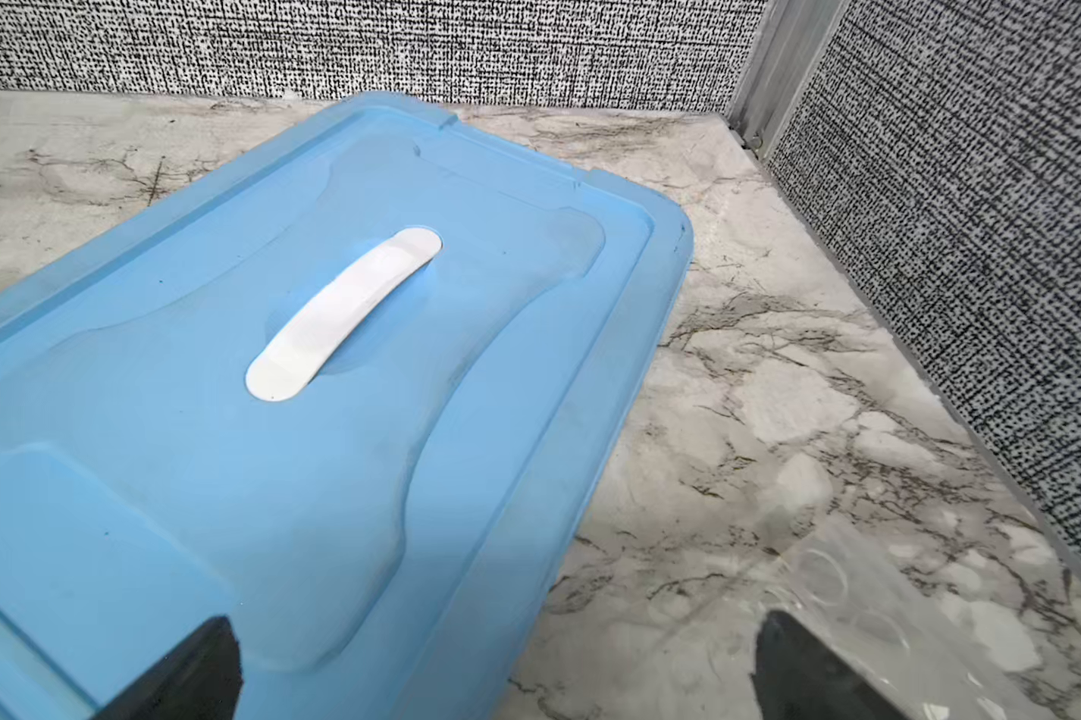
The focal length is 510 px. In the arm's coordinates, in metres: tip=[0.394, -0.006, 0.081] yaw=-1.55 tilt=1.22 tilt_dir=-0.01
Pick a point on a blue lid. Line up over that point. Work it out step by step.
Blue lid: at (52, 491)
Going straight down, the gripper lands at: (468, 710)
Offset right in the image ≈ -0.132 m
Offset up in the image ≈ 0.054 m
Image right, in the arm's axes = (cos(yaw), sin(yaw)) = (cos(-1.55), sin(-1.55)) = (0.021, -1.000)
Image up, in the arm's axes = (-sin(yaw), cos(yaw)) = (1.000, 0.021)
Move = offset right × image right + offset up × image up = -0.132 × (0.021, -1.000) + 0.054 × (1.000, 0.021) = (0.051, 0.133) m
Target = tip + move = (0.394, -0.006) + (0.051, 0.133) = (0.445, 0.127) m
Length of the move = √(0.051² + 0.133²) = 0.142 m
Lined up before the move (within 0.02 m)? 0.142 ≥ 0.02, so no
